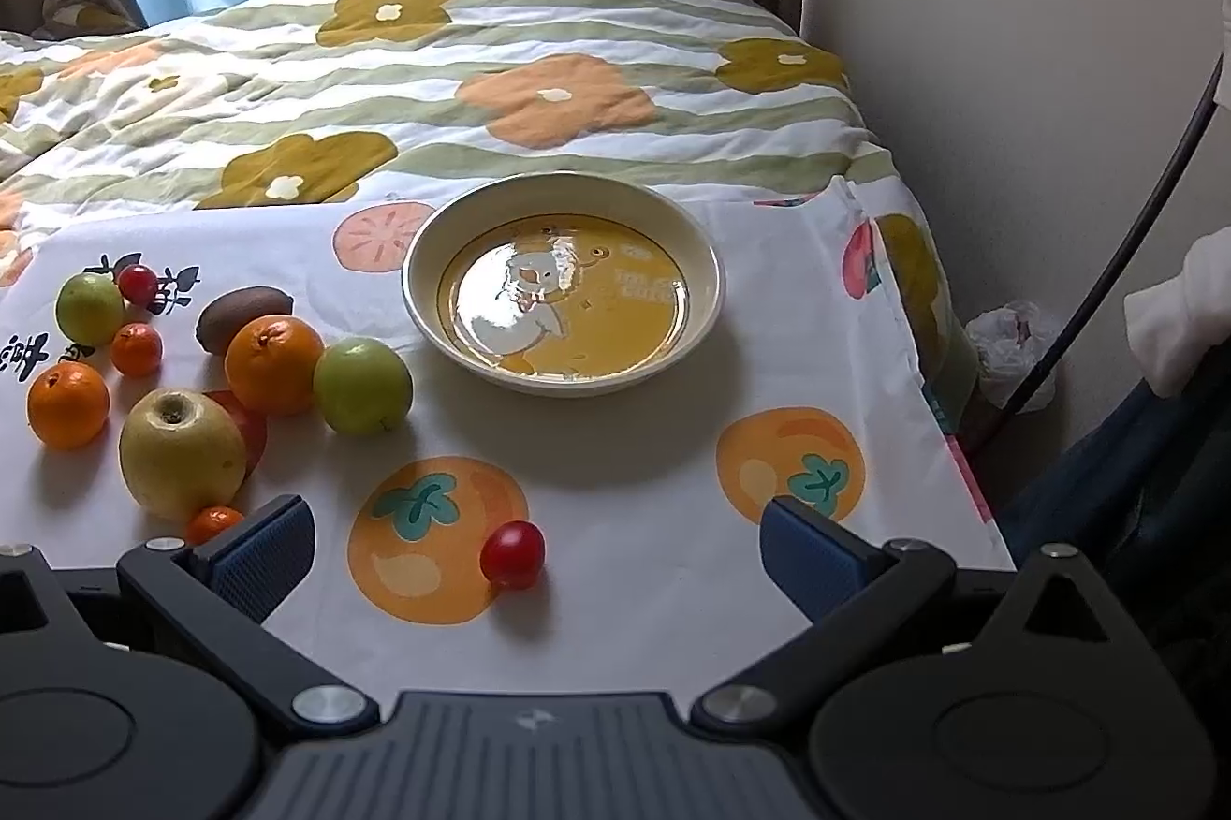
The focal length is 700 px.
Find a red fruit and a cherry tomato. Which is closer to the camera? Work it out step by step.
Red fruit: pixel (259, 431), depth ≈ 38.9 cm
Cherry tomato: pixel (514, 549), depth ≈ 31.8 cm
Comparison: 31.8 < 38.9
Answer: cherry tomato
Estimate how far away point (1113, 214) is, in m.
0.605
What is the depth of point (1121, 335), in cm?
60.2
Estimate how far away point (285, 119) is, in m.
1.008
